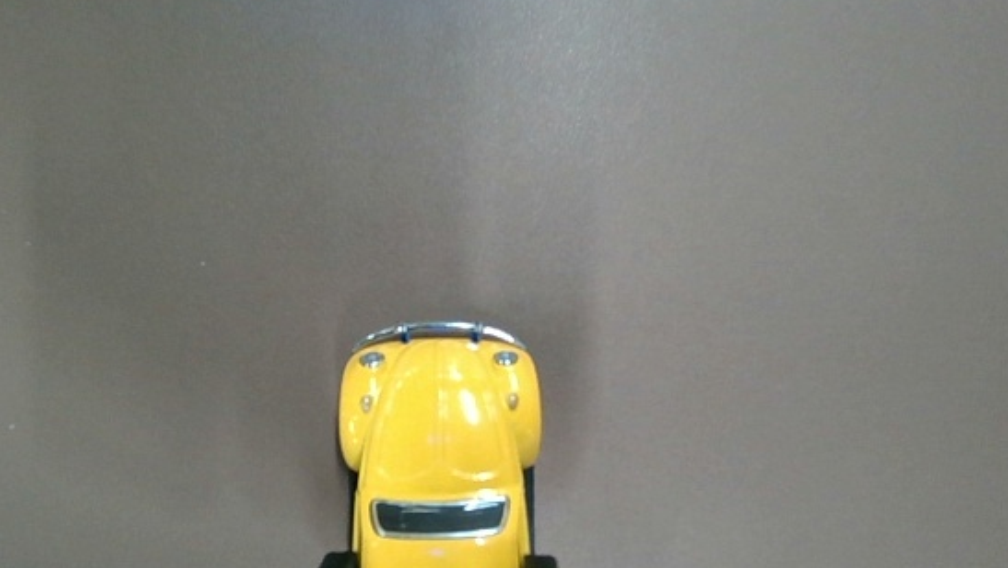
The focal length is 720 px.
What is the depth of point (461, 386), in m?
0.15
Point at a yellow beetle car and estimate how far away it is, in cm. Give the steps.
Pixel: (439, 397)
Edges: (354, 549), (529, 549)
Apparent size = 529 - 354 = 175 px
Actual size ≈ 3.8 cm
Depth = focal length × actual size / apparent size = 720 × 3.8 / 175 = 15.6 cm
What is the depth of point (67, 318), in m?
0.17
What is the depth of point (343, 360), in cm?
18.0
